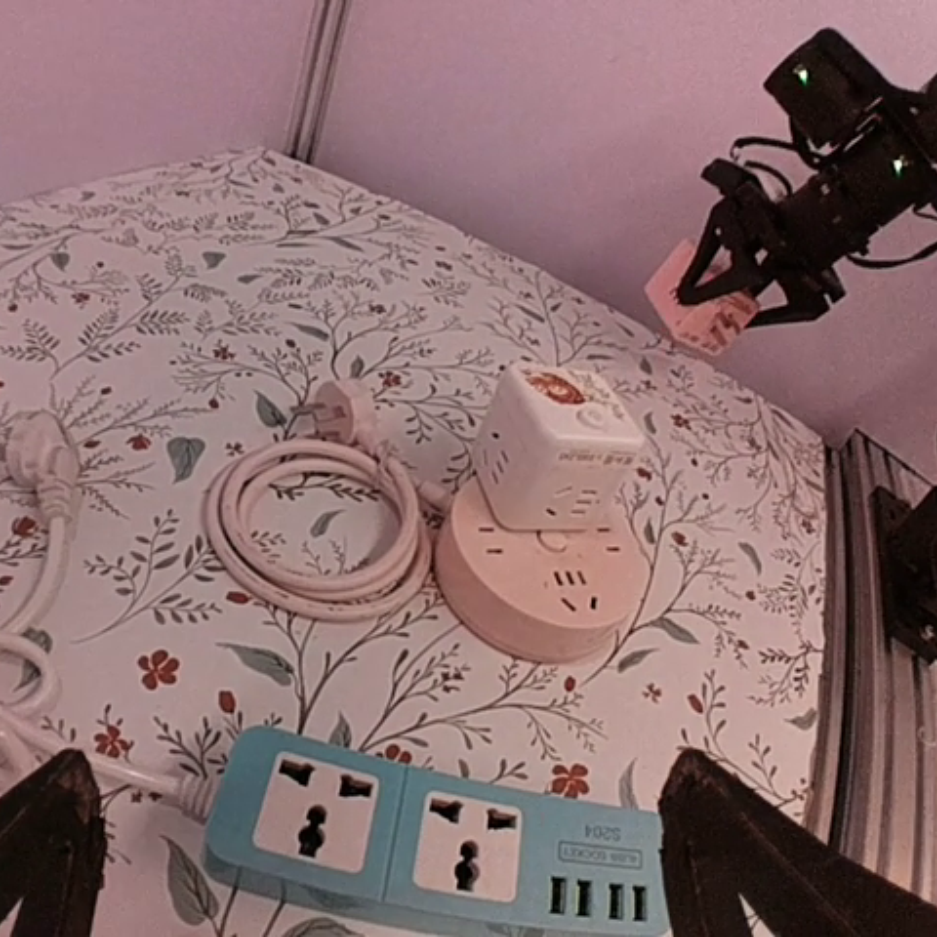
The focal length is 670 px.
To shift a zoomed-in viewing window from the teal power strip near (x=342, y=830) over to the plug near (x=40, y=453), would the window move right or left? Left.
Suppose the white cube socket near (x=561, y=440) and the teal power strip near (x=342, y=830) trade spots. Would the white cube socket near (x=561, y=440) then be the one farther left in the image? Yes.
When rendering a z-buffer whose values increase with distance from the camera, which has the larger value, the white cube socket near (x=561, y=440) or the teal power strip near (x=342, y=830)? The white cube socket.
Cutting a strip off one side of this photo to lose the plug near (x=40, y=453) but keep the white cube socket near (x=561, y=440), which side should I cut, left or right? Left.
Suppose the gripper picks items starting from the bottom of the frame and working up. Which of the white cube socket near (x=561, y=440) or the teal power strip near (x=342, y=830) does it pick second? The white cube socket.
